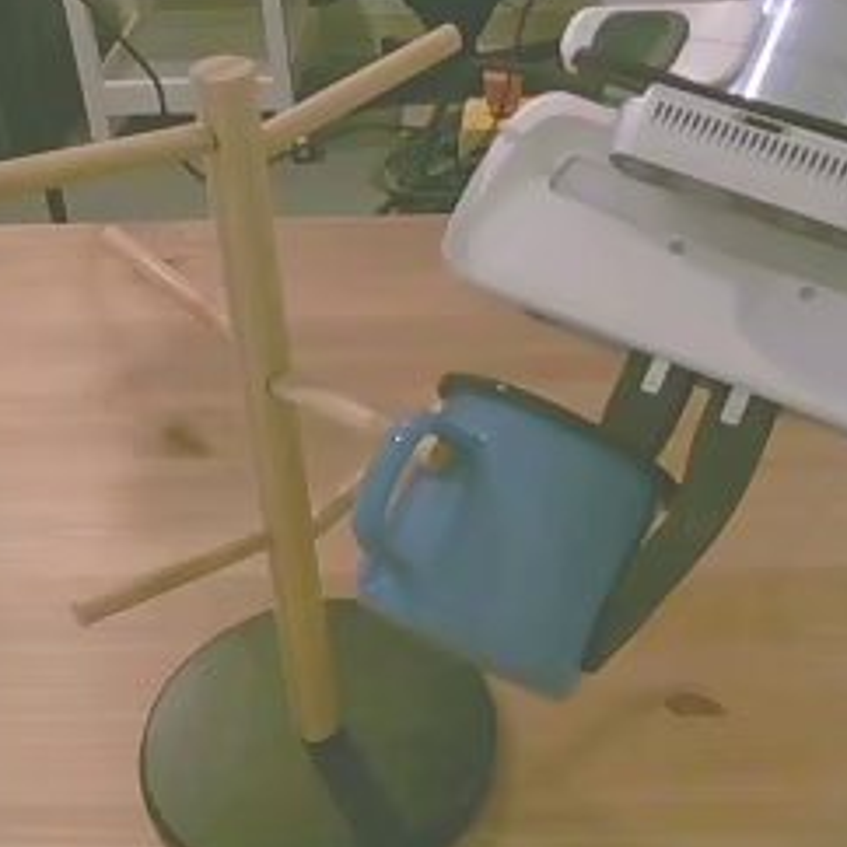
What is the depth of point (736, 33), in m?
0.444
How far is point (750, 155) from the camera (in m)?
0.440
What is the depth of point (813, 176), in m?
0.434
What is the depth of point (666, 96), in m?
0.455
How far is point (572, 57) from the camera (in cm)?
46.7
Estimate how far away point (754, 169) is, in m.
0.438
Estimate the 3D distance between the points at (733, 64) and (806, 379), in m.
0.103
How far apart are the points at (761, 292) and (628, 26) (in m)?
0.101
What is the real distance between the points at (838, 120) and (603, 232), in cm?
8.3
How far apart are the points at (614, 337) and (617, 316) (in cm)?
2.9
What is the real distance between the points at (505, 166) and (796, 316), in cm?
11.1
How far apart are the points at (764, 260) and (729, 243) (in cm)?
1.3
